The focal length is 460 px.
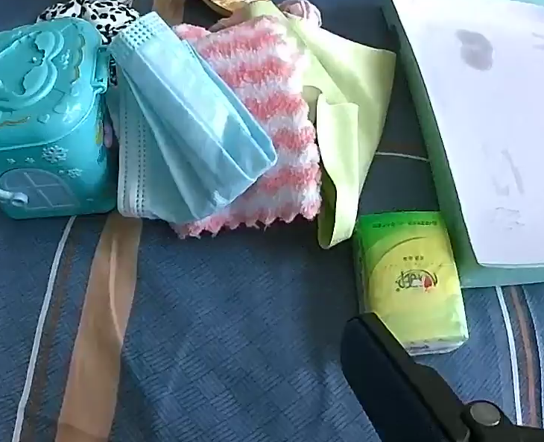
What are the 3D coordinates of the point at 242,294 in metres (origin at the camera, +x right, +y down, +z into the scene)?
(-0.013, 0.034, 0.211)

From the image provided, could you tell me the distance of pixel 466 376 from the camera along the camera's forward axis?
0.196 m

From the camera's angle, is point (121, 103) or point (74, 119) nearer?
point (74, 119)

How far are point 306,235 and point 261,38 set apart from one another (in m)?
0.098

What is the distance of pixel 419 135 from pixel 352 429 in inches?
6.62

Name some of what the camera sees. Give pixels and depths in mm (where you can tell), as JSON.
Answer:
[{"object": "black-and-white spotted fabric", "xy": [87, 10]}, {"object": "light green cloth", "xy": [352, 113], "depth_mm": 239}, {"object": "teal house-shaped box", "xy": [27, 128], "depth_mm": 164}, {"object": "green tissue pack", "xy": [411, 281], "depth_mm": 195}, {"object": "blue plaid cloth", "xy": [184, 344], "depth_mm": 197}, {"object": "pink-and-white fuzzy cloth", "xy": [273, 128], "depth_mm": 205}]

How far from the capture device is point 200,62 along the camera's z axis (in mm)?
198

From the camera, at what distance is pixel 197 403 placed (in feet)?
0.603

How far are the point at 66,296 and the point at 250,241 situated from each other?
9.5 centimetres

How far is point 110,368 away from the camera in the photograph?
0.189 metres

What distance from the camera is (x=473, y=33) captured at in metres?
0.313

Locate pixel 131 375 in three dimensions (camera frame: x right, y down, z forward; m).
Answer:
(-0.059, 0.070, 0.188)

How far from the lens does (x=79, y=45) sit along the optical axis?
0.186 m

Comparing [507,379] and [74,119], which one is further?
[507,379]

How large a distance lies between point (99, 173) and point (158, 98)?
52 mm

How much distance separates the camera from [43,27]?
19.1 centimetres

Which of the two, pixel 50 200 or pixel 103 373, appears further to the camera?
pixel 50 200

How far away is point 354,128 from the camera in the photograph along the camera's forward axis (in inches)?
9.21
